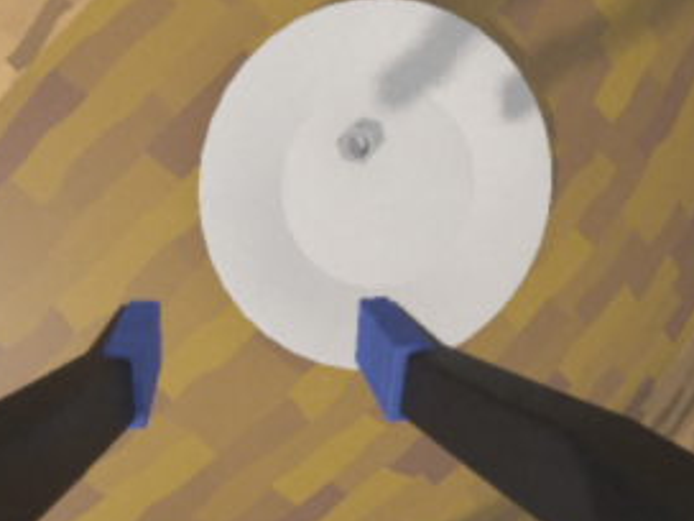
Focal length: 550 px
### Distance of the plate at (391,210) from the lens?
about 27.1 cm

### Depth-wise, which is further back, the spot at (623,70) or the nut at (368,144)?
the spot at (623,70)

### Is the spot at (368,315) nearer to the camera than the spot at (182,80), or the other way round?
the spot at (368,315)

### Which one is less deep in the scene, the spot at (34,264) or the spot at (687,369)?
the spot at (34,264)

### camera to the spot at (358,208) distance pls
about 26.7 cm

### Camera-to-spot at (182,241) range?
about 25.5 cm

